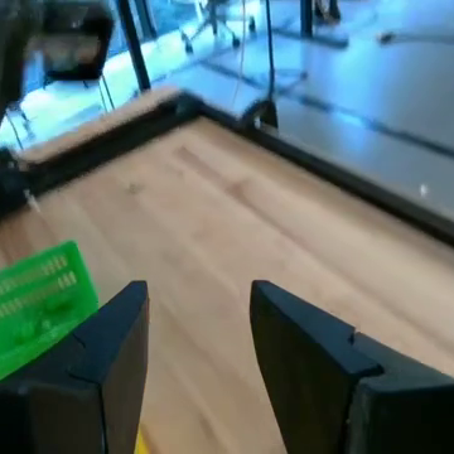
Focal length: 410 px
In image space, the end effector points at the green basket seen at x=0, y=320 after moving down.
The sideways correction needed to align the end effector with the green basket is 19 cm to the left.
Along the tool axis, the green basket sits beyond the tool tip by 27 cm.
